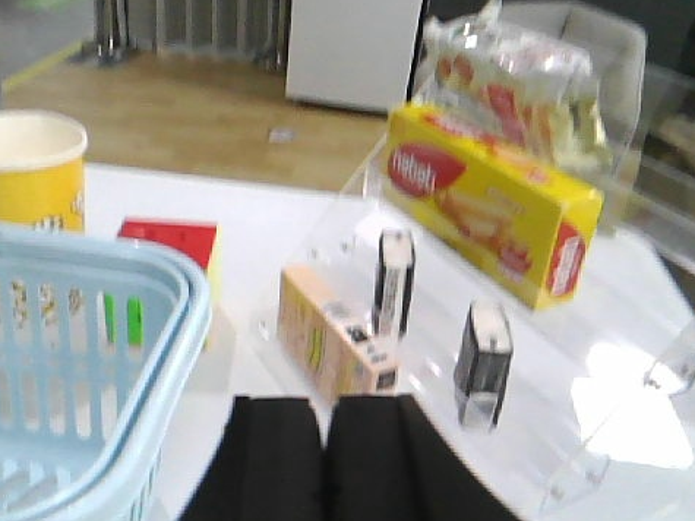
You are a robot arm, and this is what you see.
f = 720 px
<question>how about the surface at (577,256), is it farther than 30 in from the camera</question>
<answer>No</answer>
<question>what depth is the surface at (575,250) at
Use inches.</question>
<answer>Approximately 19.0 in</answer>
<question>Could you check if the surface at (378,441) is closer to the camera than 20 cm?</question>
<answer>Yes</answer>
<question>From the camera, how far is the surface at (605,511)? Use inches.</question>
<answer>Approximately 21.9 in</answer>
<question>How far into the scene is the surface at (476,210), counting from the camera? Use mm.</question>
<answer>Approximately 527 mm</answer>
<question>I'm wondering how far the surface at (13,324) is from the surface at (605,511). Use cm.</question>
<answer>Approximately 44.5 cm</answer>
